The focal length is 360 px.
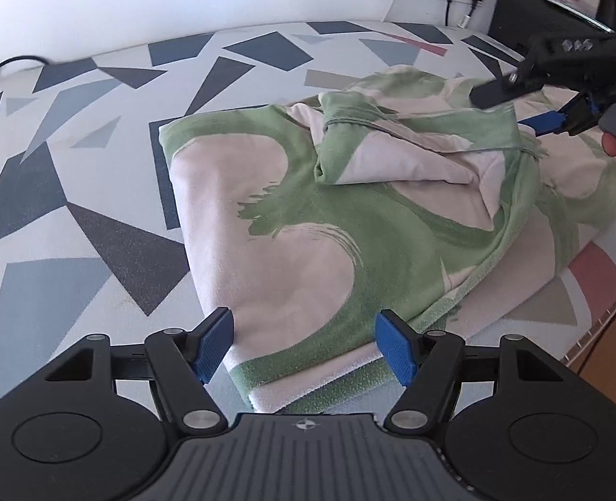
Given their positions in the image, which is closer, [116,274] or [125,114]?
[116,274]

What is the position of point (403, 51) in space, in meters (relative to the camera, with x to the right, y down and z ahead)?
(0.147, -0.300, 0.466)

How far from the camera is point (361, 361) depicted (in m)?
0.17

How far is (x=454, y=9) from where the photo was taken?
599 mm

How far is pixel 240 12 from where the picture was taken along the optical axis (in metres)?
0.48

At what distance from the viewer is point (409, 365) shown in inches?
3.94

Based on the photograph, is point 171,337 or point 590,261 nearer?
point 171,337

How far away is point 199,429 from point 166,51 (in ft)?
1.70

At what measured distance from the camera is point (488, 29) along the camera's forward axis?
0.66m

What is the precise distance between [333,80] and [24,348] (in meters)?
0.39

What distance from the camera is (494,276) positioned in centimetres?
21.8

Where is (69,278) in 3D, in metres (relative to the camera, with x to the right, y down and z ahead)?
(-0.154, 0.021, 0.193)

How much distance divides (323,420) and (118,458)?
0.04m

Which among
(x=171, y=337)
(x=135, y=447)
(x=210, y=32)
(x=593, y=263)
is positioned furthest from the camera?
(x=210, y=32)

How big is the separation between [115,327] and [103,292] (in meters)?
0.03

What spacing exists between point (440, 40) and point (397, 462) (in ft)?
2.23

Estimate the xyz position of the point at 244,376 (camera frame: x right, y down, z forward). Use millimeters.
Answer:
(-29, 59, 156)

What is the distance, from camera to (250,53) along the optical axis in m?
0.42

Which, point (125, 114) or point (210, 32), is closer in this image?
point (125, 114)

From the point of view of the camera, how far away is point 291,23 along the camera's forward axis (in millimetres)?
515

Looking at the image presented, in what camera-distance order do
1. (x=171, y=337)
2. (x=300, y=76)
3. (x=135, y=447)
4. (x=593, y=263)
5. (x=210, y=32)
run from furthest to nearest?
(x=210, y=32) > (x=300, y=76) > (x=593, y=263) > (x=171, y=337) > (x=135, y=447)

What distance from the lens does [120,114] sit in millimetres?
314

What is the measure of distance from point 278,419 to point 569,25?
2.617 ft
